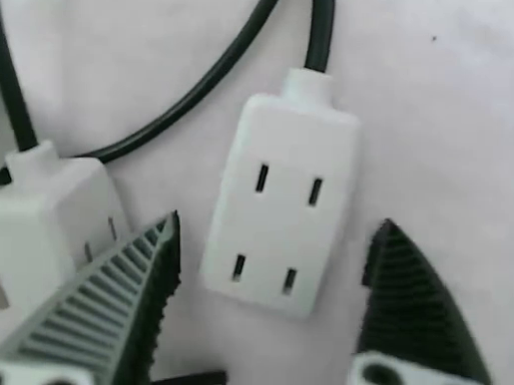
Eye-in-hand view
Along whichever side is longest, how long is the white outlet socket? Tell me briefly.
54 mm or so.
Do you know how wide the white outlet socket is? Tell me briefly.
28 mm wide.
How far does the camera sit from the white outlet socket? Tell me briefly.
It's roughly 99 mm from the lens.
